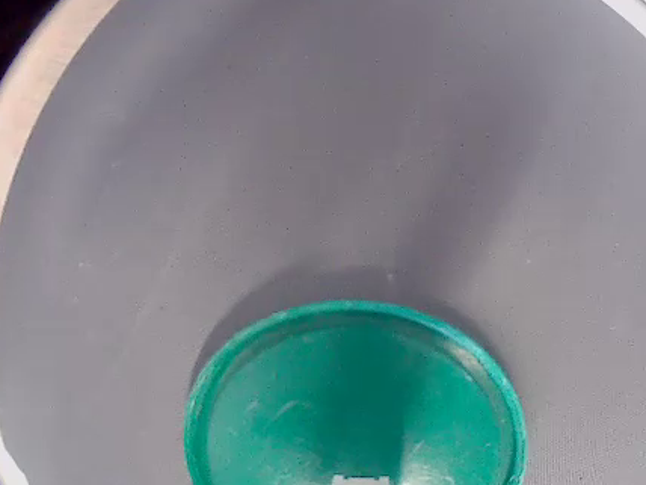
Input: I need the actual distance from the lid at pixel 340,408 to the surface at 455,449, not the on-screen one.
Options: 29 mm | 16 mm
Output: 29 mm
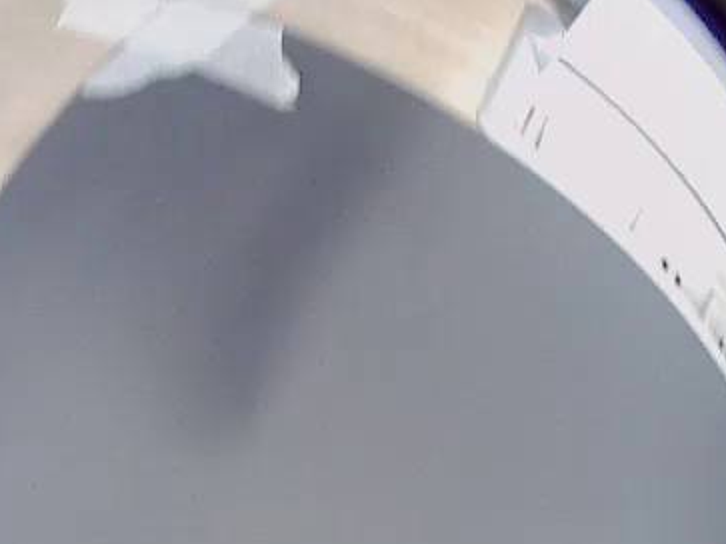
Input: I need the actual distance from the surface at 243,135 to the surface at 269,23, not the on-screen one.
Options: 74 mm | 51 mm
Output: 51 mm
